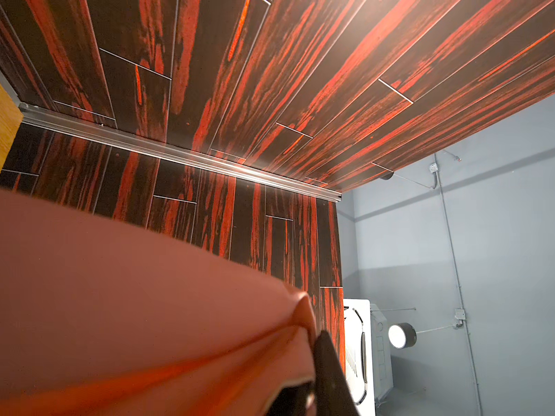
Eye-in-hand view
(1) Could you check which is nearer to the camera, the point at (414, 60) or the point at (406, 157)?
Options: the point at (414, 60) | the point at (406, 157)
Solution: the point at (414, 60)
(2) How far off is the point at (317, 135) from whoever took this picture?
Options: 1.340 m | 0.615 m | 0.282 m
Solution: 0.615 m
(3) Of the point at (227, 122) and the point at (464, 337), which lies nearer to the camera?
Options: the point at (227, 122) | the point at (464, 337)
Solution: the point at (227, 122)
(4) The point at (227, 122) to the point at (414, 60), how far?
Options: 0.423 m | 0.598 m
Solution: 0.423 m
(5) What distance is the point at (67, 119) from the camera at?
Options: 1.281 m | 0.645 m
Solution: 0.645 m
